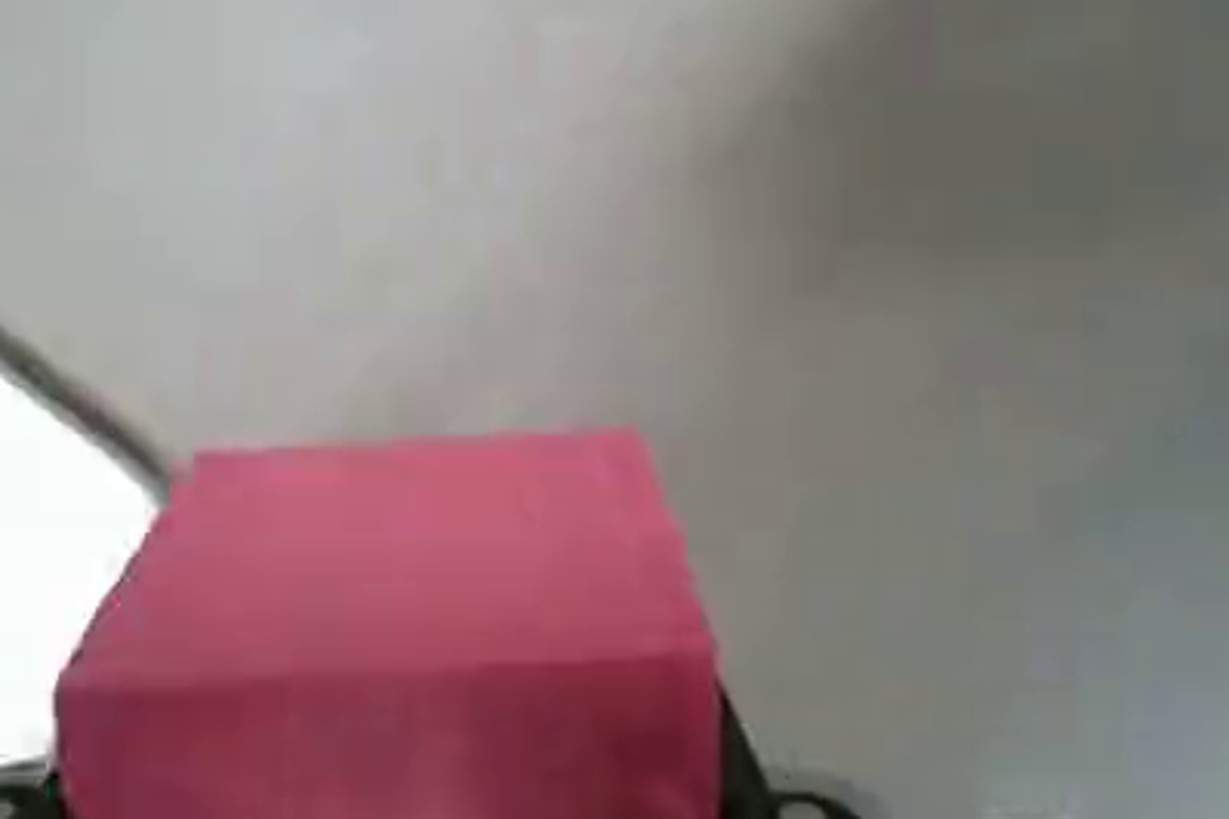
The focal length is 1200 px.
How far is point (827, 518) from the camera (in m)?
0.32
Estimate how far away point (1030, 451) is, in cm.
30.0
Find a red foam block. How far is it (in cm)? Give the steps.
Position in the image: (389, 688)
Opposite edges: (60, 728), (716, 728)
Size in the image = 716 - 60 = 656 px
Real size ≈ 6.2 cm
Depth = focal length · real size / size in the image = 1200 · 6.2 / 656 = 11.3 cm
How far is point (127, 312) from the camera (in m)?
0.34
